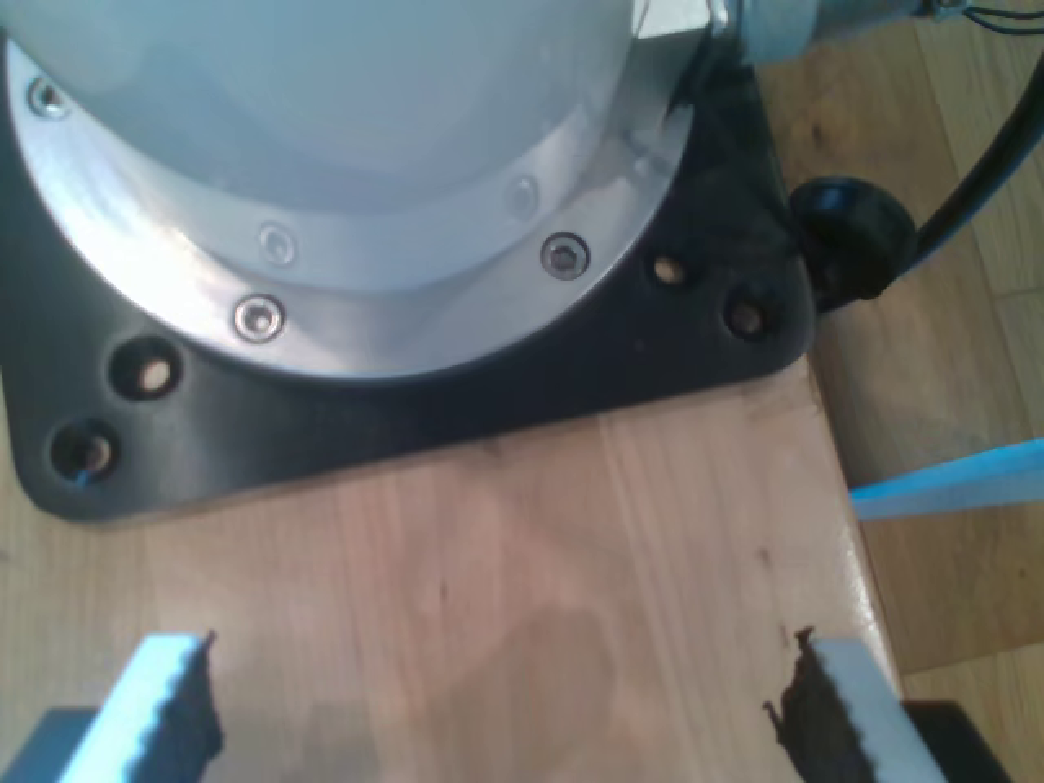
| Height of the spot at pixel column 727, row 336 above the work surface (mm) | 0 |
